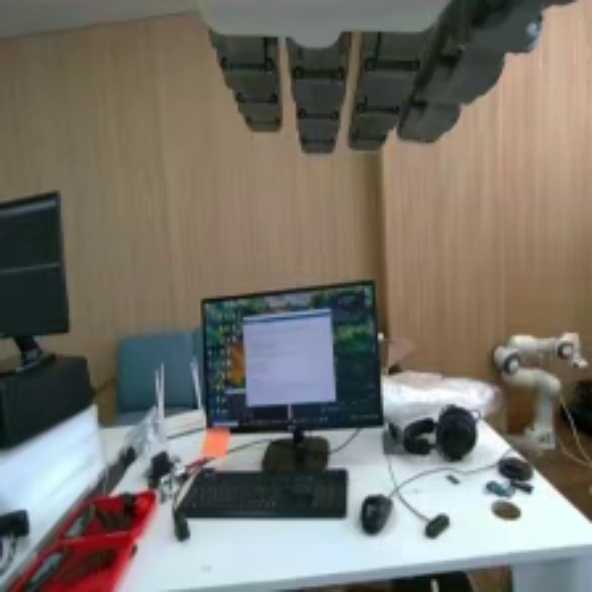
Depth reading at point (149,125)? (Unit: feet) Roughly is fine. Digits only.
9

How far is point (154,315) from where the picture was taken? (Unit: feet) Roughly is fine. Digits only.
9

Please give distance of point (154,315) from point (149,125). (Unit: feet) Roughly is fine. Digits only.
4

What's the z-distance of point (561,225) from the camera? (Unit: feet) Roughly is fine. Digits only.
8

